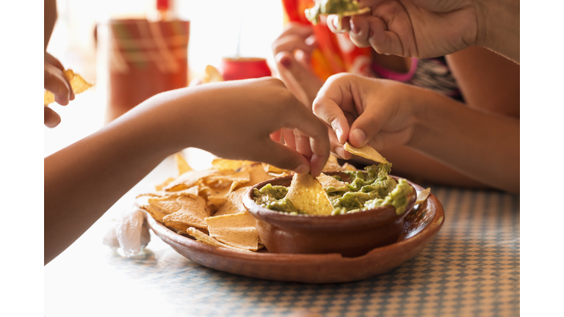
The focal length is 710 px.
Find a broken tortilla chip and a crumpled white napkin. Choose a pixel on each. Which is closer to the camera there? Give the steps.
Broken tortilla chip: pixel (210, 240), depth ~ 61.4 cm
Crumpled white napkin: pixel (128, 232), depth ~ 68.2 cm
Depths: 61.4 < 68.2
Answer: broken tortilla chip
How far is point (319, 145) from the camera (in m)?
0.636
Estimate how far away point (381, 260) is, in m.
0.589
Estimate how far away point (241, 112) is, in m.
0.605
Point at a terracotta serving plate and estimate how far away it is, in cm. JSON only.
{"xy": [315, 263], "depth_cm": 58.0}
